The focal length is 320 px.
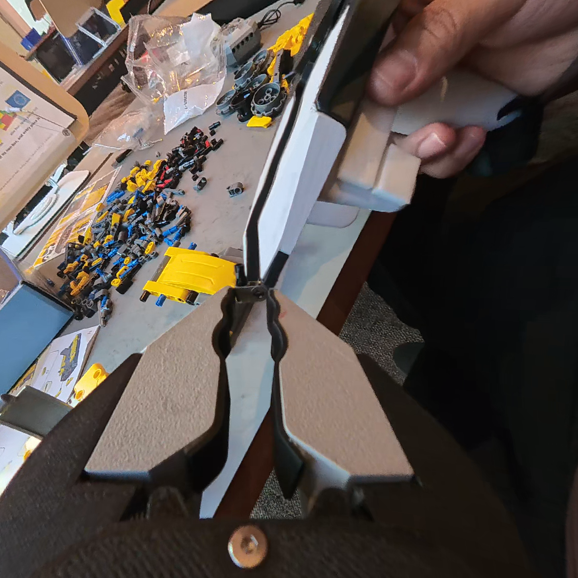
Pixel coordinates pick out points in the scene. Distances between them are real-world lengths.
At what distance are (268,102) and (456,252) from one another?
0.243 meters

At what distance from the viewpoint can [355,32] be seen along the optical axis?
11.8 cm

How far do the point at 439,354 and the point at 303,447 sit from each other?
0.904ft

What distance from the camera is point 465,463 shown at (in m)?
0.067

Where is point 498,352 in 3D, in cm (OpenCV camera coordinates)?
(14.0, 4.7, 23.5)

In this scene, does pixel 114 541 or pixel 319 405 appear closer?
pixel 114 541

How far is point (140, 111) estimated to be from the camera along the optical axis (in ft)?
1.745

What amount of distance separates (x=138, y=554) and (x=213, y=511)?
0.119 meters

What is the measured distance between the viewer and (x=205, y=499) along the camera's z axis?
14.5 centimetres

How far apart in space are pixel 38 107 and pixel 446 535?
748 mm

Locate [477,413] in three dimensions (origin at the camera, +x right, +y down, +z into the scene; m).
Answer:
(0.131, 0.091, 0.238)

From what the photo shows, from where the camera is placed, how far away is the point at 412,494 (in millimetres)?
60

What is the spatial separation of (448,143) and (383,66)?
0.159 feet

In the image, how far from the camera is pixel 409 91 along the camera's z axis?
13.7cm

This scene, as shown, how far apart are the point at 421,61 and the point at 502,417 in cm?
20.9

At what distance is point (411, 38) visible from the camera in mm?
132

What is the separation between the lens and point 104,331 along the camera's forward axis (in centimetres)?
27.3

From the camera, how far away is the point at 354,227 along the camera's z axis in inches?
8.43

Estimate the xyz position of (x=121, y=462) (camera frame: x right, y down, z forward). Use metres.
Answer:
(-0.035, 0.036, 0.058)
